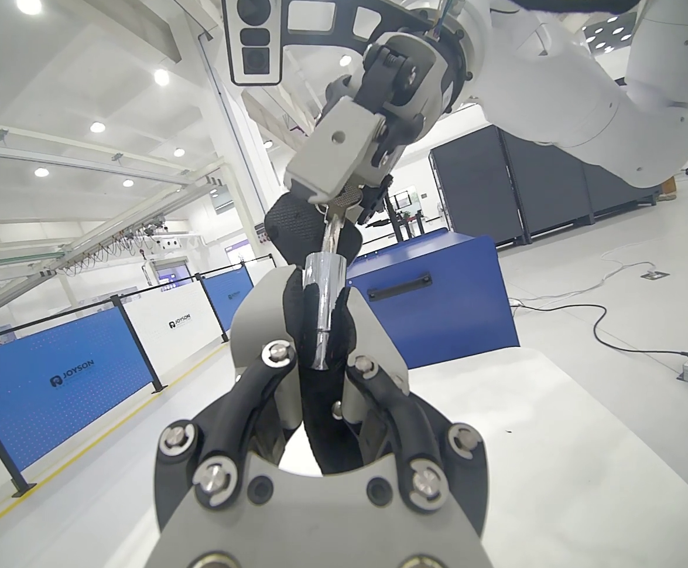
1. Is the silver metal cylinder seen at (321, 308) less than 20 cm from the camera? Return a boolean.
True
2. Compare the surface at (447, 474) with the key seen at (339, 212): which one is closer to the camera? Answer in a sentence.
Of the surface at (447, 474) and the key seen at (339, 212), nearest the camera position is the surface at (447, 474).
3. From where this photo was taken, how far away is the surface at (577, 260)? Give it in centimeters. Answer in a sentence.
The estimated depth of the surface at (577, 260) from the camera is 267.3 cm.
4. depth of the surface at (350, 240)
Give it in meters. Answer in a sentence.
The camera sees the surface at (350, 240) at a depth of 0.153 m.
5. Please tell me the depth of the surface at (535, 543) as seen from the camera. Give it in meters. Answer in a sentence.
Looking through the camera, the surface at (535, 543) is about 0.225 m away.
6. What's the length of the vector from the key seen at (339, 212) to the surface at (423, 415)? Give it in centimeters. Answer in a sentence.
The key seen at (339, 212) and the surface at (423, 415) sit about 9.9 cm from each other.
